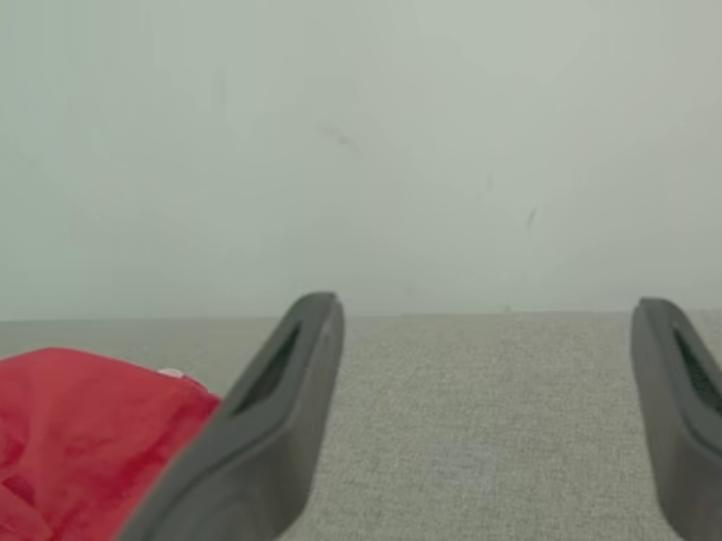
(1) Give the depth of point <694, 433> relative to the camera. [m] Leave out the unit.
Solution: 0.079
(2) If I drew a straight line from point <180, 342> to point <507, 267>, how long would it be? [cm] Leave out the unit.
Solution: 27.9
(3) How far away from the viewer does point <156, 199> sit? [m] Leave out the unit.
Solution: 0.752
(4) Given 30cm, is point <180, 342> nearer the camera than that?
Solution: Nope
